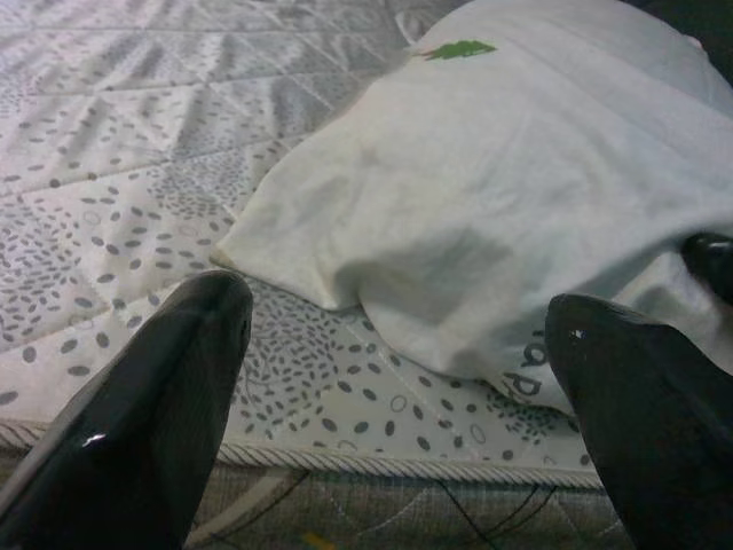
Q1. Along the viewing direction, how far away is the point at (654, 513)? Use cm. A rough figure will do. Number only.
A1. 7

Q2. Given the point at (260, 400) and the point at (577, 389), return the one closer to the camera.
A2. point at (577, 389)

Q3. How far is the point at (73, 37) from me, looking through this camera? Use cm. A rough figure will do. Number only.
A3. 40

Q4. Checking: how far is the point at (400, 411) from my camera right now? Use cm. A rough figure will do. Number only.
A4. 25

